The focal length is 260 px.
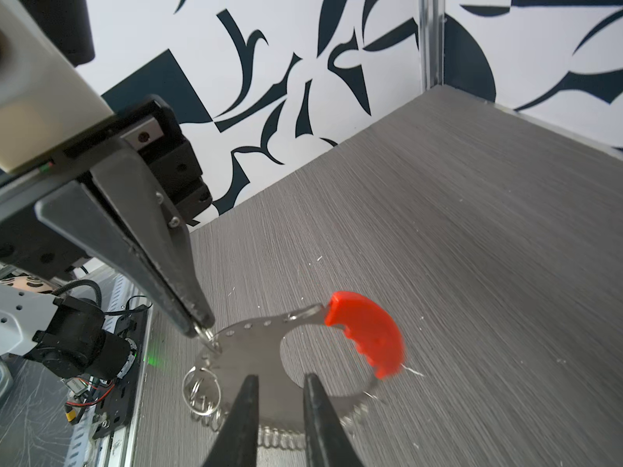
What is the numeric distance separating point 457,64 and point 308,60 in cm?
30.0

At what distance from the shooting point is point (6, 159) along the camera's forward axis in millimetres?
97

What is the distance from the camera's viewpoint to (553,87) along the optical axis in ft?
1.411

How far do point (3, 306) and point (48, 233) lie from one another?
12.40 inches

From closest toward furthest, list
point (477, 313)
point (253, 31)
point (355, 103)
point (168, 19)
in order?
point (477, 313) < point (168, 19) < point (253, 31) < point (355, 103)

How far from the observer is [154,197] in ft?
0.364

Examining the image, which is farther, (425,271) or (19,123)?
(425,271)

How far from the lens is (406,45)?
1.913ft

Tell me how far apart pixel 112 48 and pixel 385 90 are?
547 mm

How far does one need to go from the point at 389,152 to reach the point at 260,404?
0.476m

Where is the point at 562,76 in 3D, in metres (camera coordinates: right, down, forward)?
(0.347, -0.206, 0.413)

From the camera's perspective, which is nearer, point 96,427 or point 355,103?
point 96,427

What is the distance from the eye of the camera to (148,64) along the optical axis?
0.442 m

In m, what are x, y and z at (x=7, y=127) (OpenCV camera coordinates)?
(-0.119, -0.039, 0.089)

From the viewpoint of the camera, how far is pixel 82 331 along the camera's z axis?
333 millimetres

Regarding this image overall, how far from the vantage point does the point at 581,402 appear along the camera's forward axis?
0.240 meters

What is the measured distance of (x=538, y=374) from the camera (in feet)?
0.849

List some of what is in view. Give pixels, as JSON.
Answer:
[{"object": "small silver ring", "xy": [213, 343]}]
